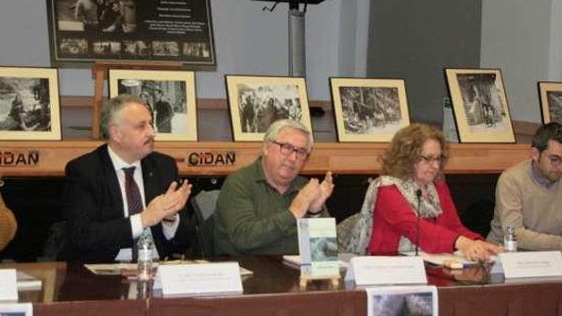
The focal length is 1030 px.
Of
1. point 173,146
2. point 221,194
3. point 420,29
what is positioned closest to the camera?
point 221,194

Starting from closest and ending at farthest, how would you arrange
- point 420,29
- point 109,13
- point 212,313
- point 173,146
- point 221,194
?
point 212,313
point 221,194
point 173,146
point 109,13
point 420,29

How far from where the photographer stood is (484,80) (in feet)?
17.6

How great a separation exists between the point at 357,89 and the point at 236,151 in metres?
0.72

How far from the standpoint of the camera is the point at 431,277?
3.12 metres

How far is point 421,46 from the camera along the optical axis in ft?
28.6

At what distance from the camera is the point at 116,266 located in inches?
122

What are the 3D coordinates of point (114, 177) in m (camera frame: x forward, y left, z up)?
(3.64, 0.59, -0.07)

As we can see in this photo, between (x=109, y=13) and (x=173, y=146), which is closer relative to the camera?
(x=173, y=146)

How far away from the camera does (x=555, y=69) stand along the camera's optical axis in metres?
6.41

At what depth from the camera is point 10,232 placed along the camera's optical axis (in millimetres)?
3526

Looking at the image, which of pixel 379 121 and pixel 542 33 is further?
pixel 542 33

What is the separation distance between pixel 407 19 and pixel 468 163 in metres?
3.83

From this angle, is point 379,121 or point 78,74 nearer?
point 379,121

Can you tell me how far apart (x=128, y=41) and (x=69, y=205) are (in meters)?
2.22

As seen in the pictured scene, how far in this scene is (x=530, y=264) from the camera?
10.4 feet

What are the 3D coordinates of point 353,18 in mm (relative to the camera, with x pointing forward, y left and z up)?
(9730, -686, 1318)

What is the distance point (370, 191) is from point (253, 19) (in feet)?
20.1

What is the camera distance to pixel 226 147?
479cm

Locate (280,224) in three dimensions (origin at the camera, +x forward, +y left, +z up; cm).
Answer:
(346, 0, -22)

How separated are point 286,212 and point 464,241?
615 millimetres

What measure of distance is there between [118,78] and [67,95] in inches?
190

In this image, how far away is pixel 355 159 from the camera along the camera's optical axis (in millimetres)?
5032
